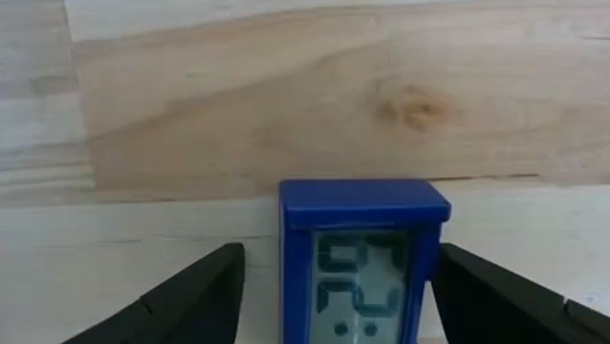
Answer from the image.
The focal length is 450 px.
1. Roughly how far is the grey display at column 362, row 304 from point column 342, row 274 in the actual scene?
Approx. 0.009 m
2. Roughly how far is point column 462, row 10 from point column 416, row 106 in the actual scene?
Approx. 0.020 m
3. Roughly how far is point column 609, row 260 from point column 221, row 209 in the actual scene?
Approx. 0.097 m
